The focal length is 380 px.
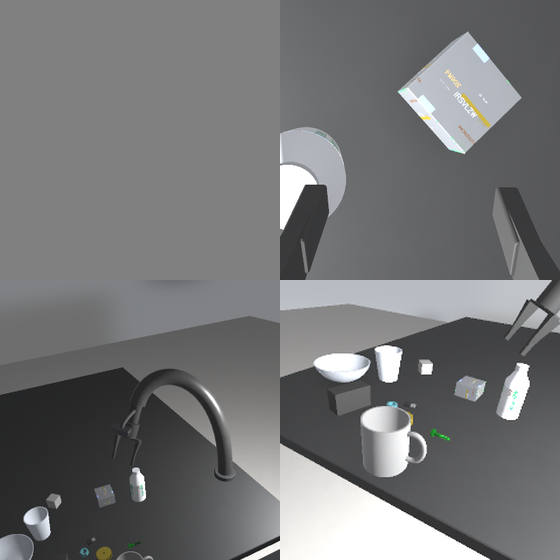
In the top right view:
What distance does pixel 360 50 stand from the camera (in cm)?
32.9

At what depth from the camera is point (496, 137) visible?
362 millimetres

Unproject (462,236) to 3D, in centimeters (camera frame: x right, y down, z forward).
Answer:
(4.0, 9.1, 36.0)

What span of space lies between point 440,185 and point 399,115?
7.6cm

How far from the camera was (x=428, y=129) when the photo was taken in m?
0.35

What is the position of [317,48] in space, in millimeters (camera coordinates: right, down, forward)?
(-87, -78, 320)

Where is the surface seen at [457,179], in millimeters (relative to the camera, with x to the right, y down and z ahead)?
(36, 37, 356)

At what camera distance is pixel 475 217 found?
0.36 metres

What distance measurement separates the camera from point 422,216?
1.148ft

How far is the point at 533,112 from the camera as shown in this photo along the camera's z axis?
36.9cm

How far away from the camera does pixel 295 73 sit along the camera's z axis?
317 mm

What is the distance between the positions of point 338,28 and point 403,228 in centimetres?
18.6

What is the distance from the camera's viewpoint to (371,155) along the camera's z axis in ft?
1.10

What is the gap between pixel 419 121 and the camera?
34.4 centimetres

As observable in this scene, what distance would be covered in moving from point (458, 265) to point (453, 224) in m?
0.04
